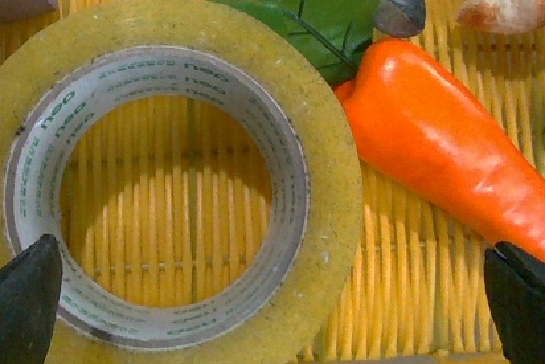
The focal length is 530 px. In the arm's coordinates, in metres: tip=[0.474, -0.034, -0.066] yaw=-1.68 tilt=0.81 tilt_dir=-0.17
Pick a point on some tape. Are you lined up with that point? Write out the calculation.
Tape: at (123, 356)
Going straight down, the gripper lands at: (224, 275)
Error right in the image: about -0.029 m
Error up in the image: about -0.021 m
Image right, in the arm's axes = (cos(yaw), sin(yaw)) = (cos(-1.68), sin(-1.68)) = (-0.109, -0.994)
Image up, in the arm's axes = (-sin(yaw), cos(yaw)) = (0.994, -0.109)
Move = error right * image right + error up * image up = -0.029 * (-0.109, -0.994) + (-0.021) * (0.994, -0.109) = (-0.018, 0.031) m
Target = tip + move = (0.474, -0.034) + (-0.018, 0.031) = (0.456, -0.003) m
Length of the move = sqrt((-0.018)^2 + 0.031^2) = 0.036 m
Lined up (within 0.02 m)? 0.036 >= 0.02, so no
